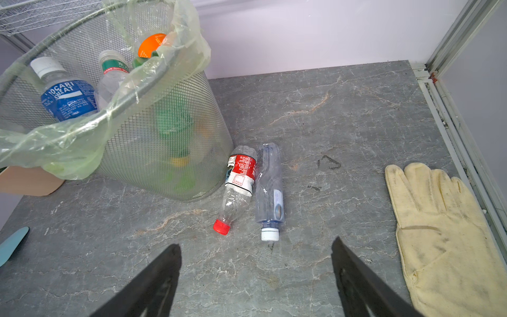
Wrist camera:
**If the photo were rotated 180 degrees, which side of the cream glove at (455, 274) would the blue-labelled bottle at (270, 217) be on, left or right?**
right

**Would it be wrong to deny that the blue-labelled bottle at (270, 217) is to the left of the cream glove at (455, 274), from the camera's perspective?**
yes

